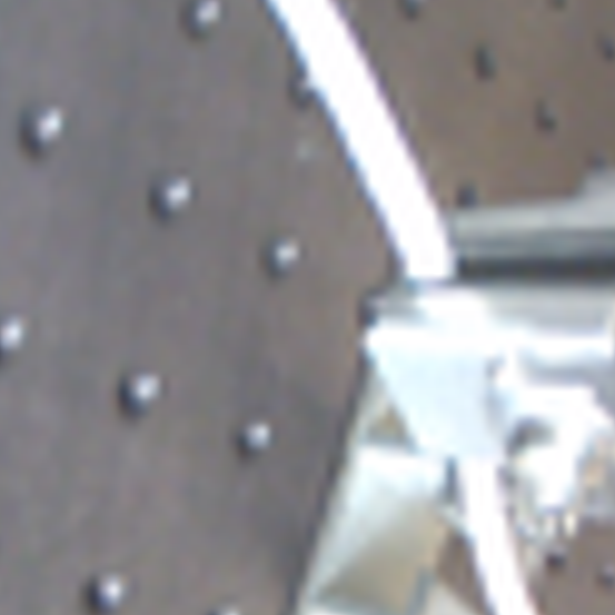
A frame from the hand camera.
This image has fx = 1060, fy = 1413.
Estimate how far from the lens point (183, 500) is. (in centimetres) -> 17
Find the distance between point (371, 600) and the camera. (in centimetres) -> 18
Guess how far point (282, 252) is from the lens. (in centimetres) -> 19
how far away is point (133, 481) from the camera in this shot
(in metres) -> 0.17
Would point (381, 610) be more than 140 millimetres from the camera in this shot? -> yep
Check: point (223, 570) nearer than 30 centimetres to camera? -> yep
